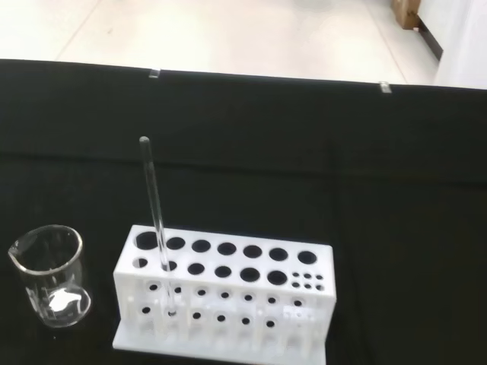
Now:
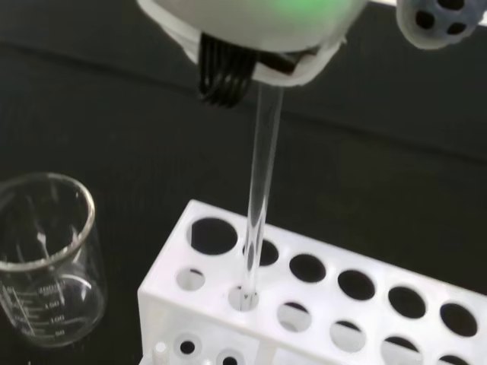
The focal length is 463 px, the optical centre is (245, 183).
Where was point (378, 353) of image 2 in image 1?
[238, 276]
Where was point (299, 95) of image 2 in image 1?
[194, 150]
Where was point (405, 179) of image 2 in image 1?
[267, 192]
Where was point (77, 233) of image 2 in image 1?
[70, 256]
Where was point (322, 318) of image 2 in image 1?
[210, 267]
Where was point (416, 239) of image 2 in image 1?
[275, 227]
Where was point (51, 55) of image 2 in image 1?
[12, 153]
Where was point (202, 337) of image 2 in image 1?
[153, 303]
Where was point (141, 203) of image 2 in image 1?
[100, 239]
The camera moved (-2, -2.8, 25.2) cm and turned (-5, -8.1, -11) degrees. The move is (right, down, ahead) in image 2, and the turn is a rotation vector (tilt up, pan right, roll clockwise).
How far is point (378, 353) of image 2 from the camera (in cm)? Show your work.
Match in image 1: (238, 276)
Lens distortion: small
Corrected for the turn = (238, 276) rotated by (5, 8.1, 11) degrees = (289, 238)
Disparity in y = 238 − 353 = -115 px
Pixels from centre = 238 − 183 = 55 px
Depth = (focal length × move down − pixels from centre × move ahead) / disparity = (463 × (-2.8) − 55 × 25.2) / (-115) = (-1296.4 − 1386) / (-115) = -2682.4 / (-115) = 23.3 cm
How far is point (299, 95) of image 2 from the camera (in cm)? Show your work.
Match in image 1: (194, 150)
Lens distortion: small
Corrected for the turn = (194, 150) rotated by (5, 8.1, 11) degrees = (270, 107)
Disparity in x = 270 − 299 = -29 px
Pixels from centre = 270 − 245 = 25 px
Depth = (focal length × move right − pixels from centre × move ahead) / disparity = (463 × (-2) − 25 × 25.2) / (-29) = (-926 − 630) / (-29) = -1556 / (-29) = 53.7 cm
